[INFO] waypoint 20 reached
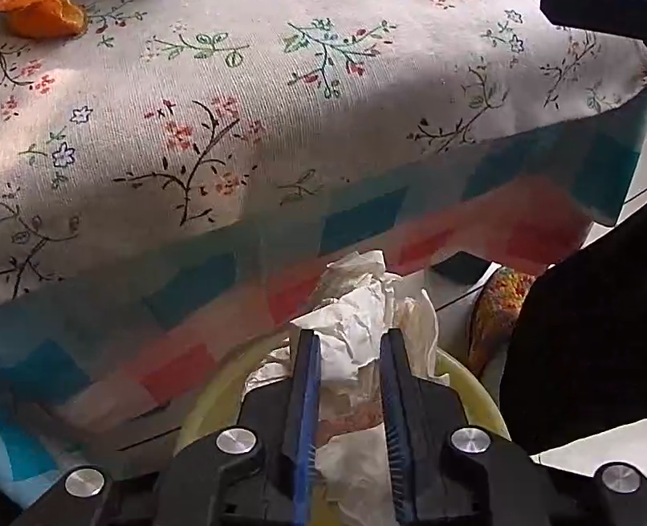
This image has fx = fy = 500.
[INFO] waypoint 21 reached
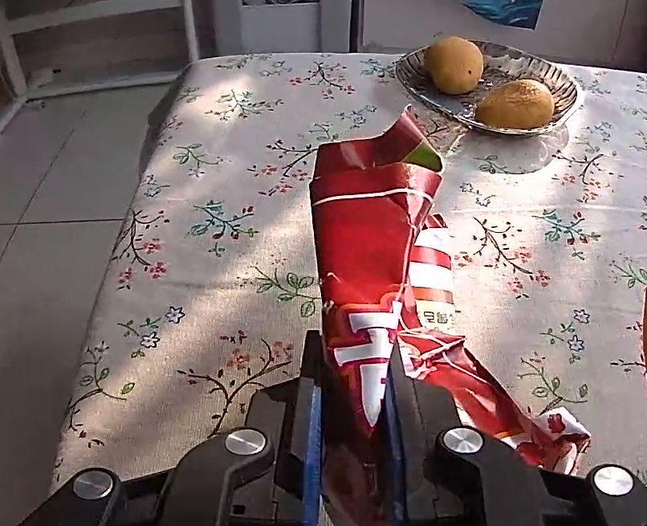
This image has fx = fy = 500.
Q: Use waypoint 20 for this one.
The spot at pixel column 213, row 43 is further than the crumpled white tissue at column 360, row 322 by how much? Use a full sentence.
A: The spot at pixel column 213, row 43 is more remote from the camera than the crumpled white tissue at column 360, row 322 by 4.7 centimetres.
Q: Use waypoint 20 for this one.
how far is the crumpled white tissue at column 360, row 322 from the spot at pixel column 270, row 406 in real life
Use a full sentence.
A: A straight line from the spot at pixel column 270, row 406 to the crumpled white tissue at column 360, row 322 would be 4.9 centimetres long.
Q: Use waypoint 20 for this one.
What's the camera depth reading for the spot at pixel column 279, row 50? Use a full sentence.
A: Measured from the camera, the spot at pixel column 279, row 50 is 18.3 centimetres away.
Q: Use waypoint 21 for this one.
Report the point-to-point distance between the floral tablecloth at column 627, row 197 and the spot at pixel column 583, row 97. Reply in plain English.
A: Straight-line distance, the floral tablecloth at column 627, row 197 to the spot at pixel column 583, row 97: 13.9 centimetres.
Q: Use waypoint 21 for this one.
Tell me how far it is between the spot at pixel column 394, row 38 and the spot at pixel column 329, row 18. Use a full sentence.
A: The Euclidean distance from the spot at pixel column 394, row 38 to the spot at pixel column 329, row 18 measures 17.8 centimetres.
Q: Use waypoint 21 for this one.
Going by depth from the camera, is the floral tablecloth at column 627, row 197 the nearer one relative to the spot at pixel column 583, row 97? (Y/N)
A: Y.
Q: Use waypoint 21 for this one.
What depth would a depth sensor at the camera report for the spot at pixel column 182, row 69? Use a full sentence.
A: The spot at pixel column 182, row 69 sits 129.0 centimetres from the camera.
